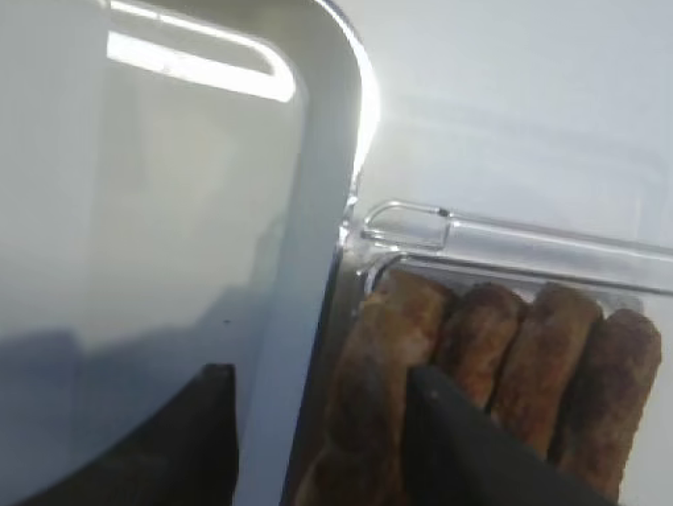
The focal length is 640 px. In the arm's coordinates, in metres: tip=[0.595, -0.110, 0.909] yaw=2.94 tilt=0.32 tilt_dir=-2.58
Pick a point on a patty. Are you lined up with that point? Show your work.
Patty: at (364, 420)
Spot straight below the gripper: (316, 403)
Error right in the image ≈ 0.009 m
Error up in the image ≈ -0.002 m
Image right, in the arm's axes = (cos(yaw), sin(yaw)) = (cos(2.94), sin(2.94)) = (-0.980, 0.200)
Image up, in the arm's axes = (-sin(yaw), cos(yaw)) = (-0.200, -0.980)
Move = error right × image right + error up × image up = 0.009 × (-0.980, 0.200) + (-0.002) × (-0.200, -0.980) = (-0.008, 0.004) m
New position = tip + move = (0.595, -0.110) + (-0.008, 0.004) = (0.587, -0.106) m
Length of the move = √((-0.008)² + 0.004²) = 0.009 m
Lined up (within 0.02 m)? 0.009 < 0.02, so yes
